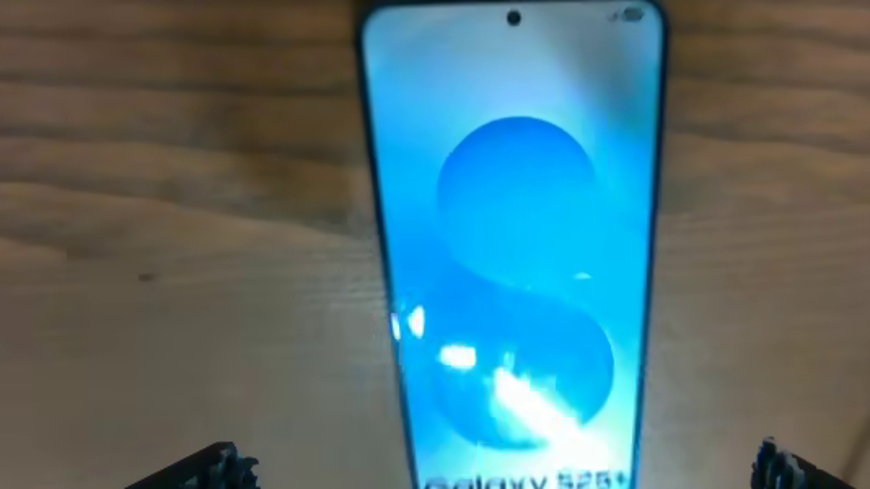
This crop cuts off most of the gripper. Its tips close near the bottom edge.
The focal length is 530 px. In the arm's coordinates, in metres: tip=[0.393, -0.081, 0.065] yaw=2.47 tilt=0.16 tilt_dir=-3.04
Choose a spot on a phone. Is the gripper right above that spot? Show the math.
Phone: at (512, 88)
Where the gripper would land: (480, 335)
Error right in the picture ≈ 0.008 m
Error up in the picture ≈ 0.067 m
Picture right, in the arm's axes = (cos(yaw), sin(yaw)) = (cos(2.47), sin(2.47)) = (-0.783, 0.622)
Picture up, in the arm's axes = (-sin(yaw), cos(yaw)) = (-0.622, -0.783)
Move = error right × picture right + error up × picture up = 0.008 × (-0.783, 0.622) + 0.067 × (-0.622, -0.783) = (-0.048, -0.047) m
New position = tip + move = (0.393, -0.081) + (-0.048, -0.047) = (0.345, -0.128) m
Distance to move = √((-0.048)² + (-0.047)²) = 0.067 m
Lined up (within 0.02 m)? 0.067 ≥ 0.02, so no
